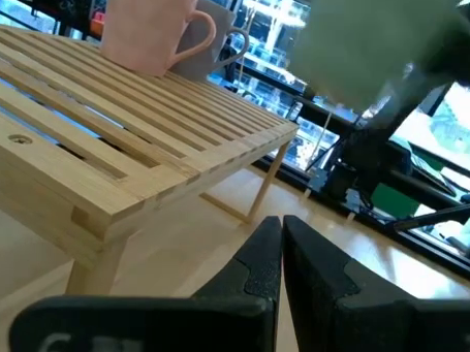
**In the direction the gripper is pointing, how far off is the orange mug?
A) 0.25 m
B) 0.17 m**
A) 0.25 m

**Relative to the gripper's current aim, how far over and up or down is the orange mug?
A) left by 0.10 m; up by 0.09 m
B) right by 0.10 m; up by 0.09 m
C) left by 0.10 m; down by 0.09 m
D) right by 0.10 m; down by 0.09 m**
A) left by 0.10 m; up by 0.09 m

